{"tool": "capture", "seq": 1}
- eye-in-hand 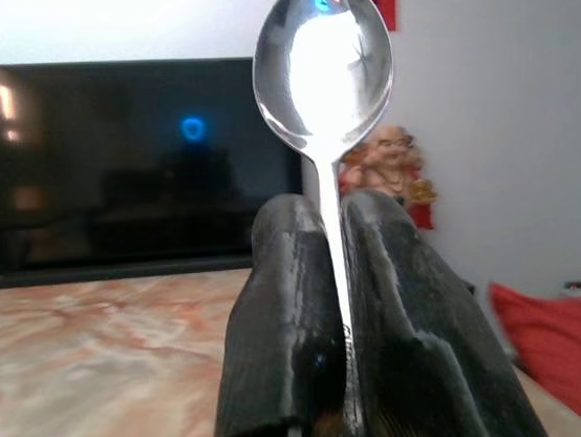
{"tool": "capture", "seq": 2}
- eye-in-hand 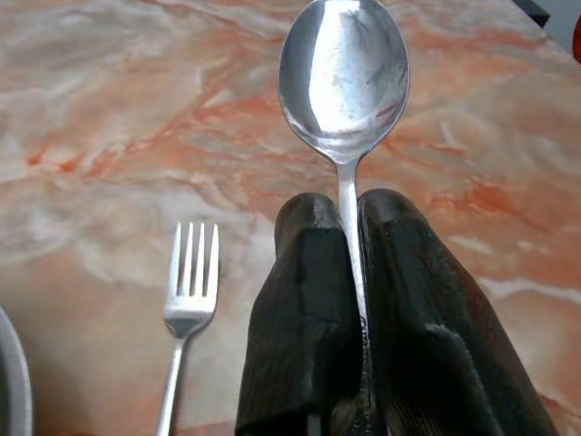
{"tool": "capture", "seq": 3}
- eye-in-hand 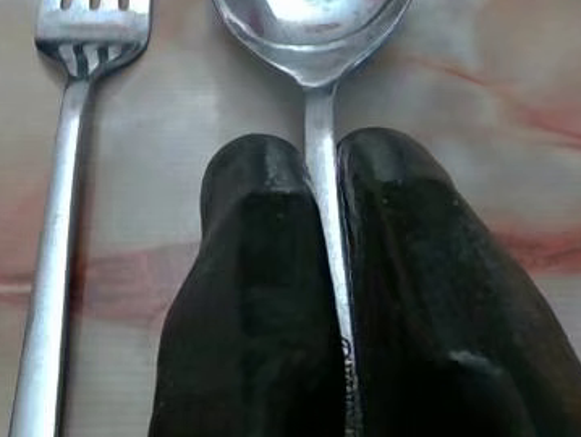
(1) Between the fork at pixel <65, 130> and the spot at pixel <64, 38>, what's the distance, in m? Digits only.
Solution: 0.022
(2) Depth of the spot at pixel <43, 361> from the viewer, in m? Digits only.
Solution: 0.088
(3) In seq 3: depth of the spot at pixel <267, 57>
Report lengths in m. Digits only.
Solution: 0.125
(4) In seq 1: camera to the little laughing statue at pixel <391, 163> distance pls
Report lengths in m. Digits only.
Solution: 1.233
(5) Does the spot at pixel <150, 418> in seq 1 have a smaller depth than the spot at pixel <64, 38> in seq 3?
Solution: Nope
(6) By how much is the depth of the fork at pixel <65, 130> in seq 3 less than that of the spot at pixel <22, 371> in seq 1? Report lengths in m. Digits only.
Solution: 0.371
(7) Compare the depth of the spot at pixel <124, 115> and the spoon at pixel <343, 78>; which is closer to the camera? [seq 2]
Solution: spoon at pixel <343, 78>
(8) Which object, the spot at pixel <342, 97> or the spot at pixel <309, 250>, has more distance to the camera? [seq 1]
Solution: spot at pixel <342, 97>
